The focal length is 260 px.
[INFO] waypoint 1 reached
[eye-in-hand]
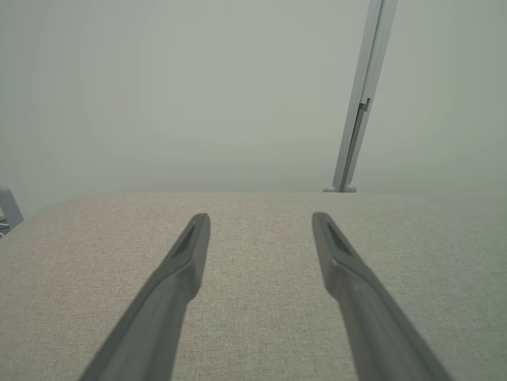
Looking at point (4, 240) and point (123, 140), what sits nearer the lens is point (4, 240).
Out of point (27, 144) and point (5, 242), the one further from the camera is point (27, 144).
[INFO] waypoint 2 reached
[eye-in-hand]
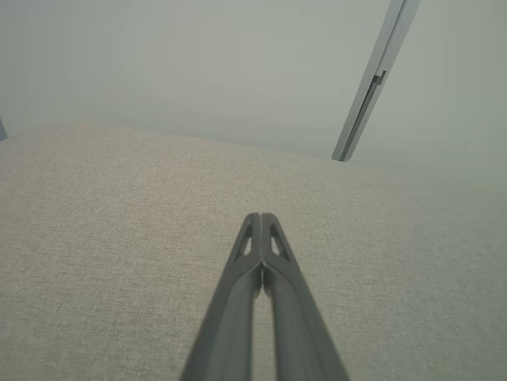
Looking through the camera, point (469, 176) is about 83 cm away.
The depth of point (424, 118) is 73 cm.
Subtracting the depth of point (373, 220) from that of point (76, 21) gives 28 cm.
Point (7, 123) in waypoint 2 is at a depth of 72 cm.
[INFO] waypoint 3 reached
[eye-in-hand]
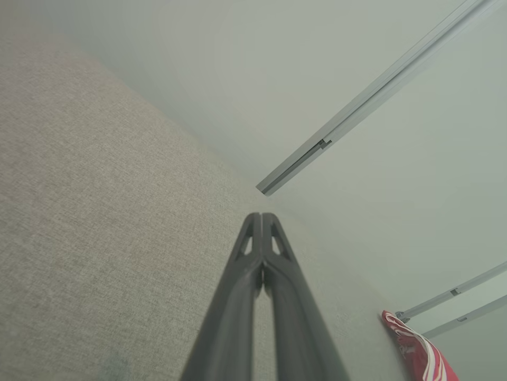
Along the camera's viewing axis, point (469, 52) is 63 cm out.
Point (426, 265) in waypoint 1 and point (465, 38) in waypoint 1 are 69 cm apart.
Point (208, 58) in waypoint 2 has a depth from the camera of 64 cm.
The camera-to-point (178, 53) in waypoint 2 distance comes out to 64 cm.
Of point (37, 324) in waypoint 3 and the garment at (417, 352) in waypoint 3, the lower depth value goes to point (37, 324) in waypoint 3.
